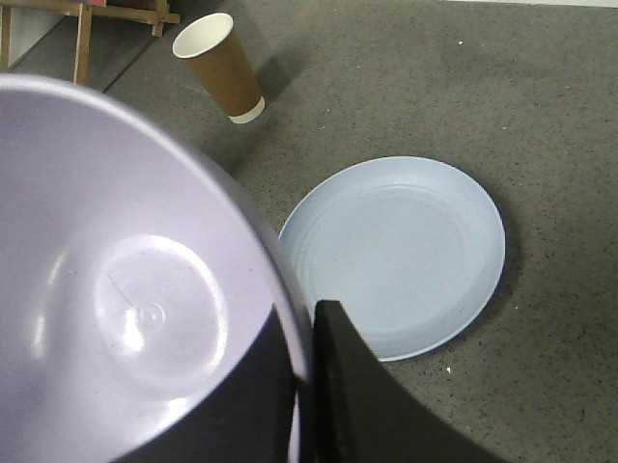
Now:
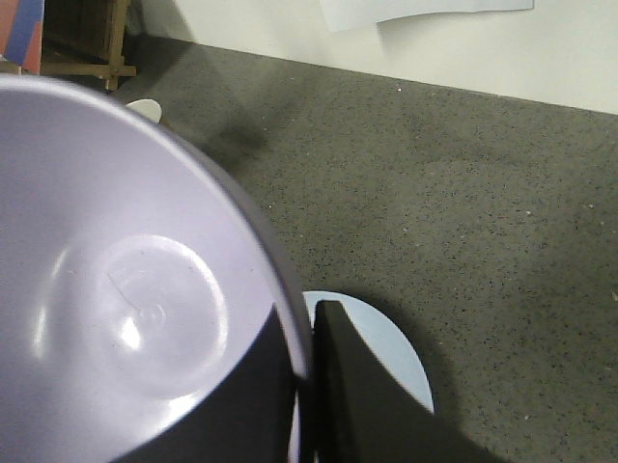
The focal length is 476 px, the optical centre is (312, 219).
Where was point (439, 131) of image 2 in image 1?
[481, 36]
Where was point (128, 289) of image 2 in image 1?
moved
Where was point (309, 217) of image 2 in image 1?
[366, 113]
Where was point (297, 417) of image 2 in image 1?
on the gripper
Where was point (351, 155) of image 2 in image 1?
[399, 63]
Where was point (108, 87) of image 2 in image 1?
[154, 33]
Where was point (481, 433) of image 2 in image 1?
[540, 243]
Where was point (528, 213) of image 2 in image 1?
[568, 88]
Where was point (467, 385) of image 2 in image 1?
[525, 213]
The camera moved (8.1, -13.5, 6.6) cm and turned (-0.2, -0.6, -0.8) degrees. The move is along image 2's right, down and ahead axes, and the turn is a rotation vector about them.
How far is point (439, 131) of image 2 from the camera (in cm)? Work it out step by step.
Same point in image 1: (481, 36)
Lens distortion: small
Without the rotation = (481, 36) rotated by (0.2, 0.6, 0.8) degrees = (489, 36)
Shift in y = 36 - 131 = -95 px
Pixels from centre = 36 - 219 = -183 px
Depth = (focal length · move down - pixels from centre · move ahead) / shift = (476 · (-13.5) - (-183) · 6.6) / (-95) = (-6426 - (-1207.8)) / (-95) = -5218.2 / (-95) = 54.9 cm
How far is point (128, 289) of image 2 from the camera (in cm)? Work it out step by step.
Same point in image 1: it moved, so can't triangulate
Depth ≈ 15.6 cm
